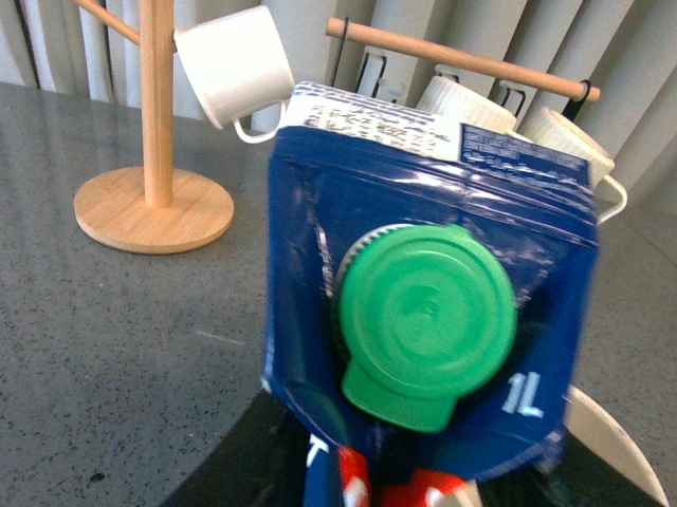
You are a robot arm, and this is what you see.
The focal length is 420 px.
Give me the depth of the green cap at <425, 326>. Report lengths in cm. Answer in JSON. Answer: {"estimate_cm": 7.0}
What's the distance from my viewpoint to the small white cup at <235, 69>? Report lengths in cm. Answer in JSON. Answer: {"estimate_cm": 28.4}
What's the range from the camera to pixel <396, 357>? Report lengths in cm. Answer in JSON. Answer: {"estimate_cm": 7.0}
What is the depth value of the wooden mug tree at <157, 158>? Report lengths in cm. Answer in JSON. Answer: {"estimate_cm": 33.4}
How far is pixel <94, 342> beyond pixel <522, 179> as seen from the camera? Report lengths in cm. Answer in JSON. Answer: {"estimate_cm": 17.7}
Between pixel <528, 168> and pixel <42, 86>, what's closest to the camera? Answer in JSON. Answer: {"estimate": "pixel <528, 168>"}
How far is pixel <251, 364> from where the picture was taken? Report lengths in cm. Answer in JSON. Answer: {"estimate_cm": 27.0}
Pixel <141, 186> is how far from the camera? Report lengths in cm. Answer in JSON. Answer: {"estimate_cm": 37.9}
